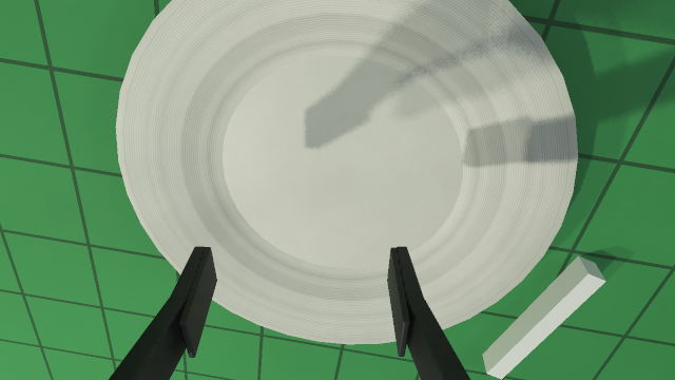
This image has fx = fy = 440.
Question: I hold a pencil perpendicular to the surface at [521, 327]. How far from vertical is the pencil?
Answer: 90 deg.

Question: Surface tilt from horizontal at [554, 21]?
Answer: 0 deg.

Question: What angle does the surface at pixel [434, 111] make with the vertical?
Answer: 90 deg.

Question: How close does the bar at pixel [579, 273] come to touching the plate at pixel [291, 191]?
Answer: 0.030 m.

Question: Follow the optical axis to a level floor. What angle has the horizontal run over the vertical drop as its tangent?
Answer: 32 deg.

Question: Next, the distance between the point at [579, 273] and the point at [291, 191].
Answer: 0.153 m.

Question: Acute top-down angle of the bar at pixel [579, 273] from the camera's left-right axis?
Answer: 67 deg.

